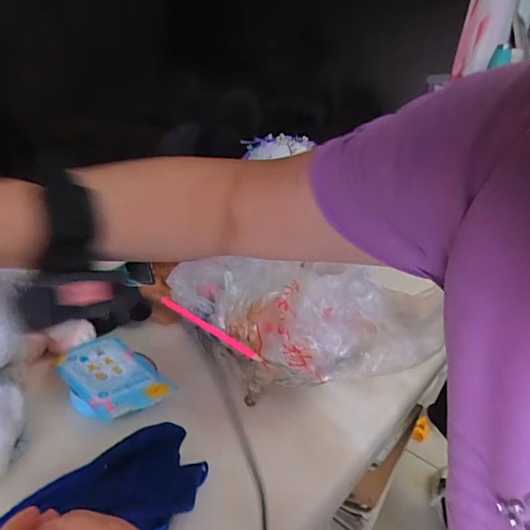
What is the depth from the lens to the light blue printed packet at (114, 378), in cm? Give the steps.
Edges: (71, 402), (155, 364)
Physical span across the line of sight ≈ 11.0 cm
Span in pixels = √((155 - 71)² + (402 - 364)²) = 92 px
Focal length ≈ 420 px
Distance = focal length × physical span / span in pixels = 420 × 11.0 / 92 = 50.2 cm
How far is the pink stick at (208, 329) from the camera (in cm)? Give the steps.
Edges: (160, 298), (260, 361)
Physical span across the line of sight ≈ 13.7 cm
Span in pixels = √((260 - 160)² + (361 - 298)²) = 118 px
Distance = focal length × physical span / span in pixels = 420 × 13.7 / 118 = 48.8 cm
